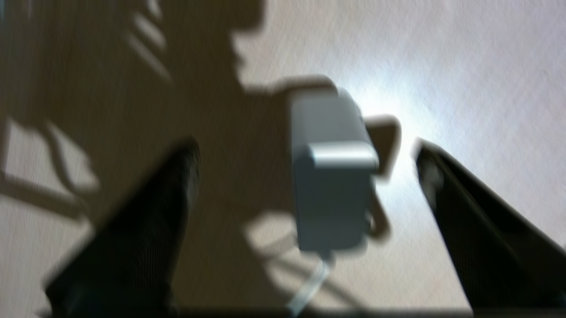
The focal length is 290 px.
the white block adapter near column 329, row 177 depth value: 0.09 m
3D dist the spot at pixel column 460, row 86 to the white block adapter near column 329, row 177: 0.09 m
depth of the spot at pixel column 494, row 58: 0.13 m
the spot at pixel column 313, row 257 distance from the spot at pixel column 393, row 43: 0.12 m
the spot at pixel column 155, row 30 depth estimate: 0.13 m
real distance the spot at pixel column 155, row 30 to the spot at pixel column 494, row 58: 0.15 m
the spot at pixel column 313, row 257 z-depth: 0.17 m
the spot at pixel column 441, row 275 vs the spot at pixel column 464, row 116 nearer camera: the spot at pixel column 464, row 116
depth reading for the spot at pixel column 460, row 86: 0.13 m
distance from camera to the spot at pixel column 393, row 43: 0.13 m
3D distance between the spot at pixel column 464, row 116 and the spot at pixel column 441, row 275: 0.09 m
